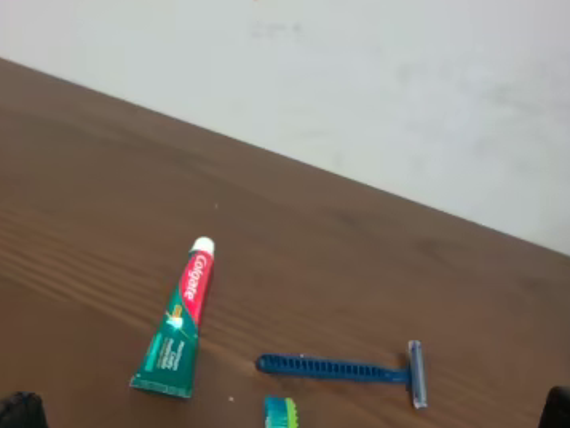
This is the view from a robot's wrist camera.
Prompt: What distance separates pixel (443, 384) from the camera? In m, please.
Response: 0.361 m

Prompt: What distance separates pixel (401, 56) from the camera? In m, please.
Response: 0.555 m

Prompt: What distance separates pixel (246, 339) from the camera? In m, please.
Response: 0.348 m

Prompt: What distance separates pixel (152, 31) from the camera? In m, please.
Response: 0.608 m

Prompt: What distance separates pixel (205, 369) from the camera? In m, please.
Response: 0.317 m

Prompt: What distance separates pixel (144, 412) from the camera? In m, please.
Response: 0.279 m

